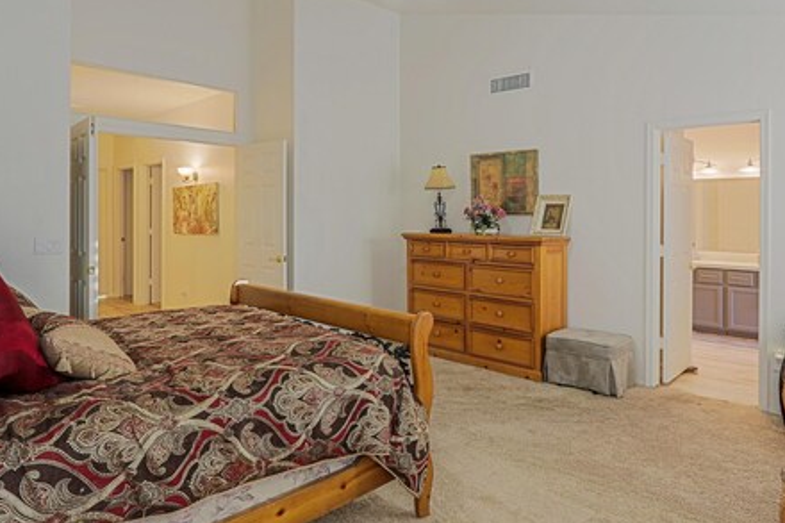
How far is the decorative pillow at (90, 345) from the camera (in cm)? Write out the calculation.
Edges: (31, 315), (136, 369)
Real span: about 40.7 cm
Span in pixels = sqrt((136 - 31)^2 + (369 - 315)^2) = 118 px
Focal length: about 550 px
Depth = focal length * real span / span in pixels = 550 * 40.7 / 118 = 189.7 cm
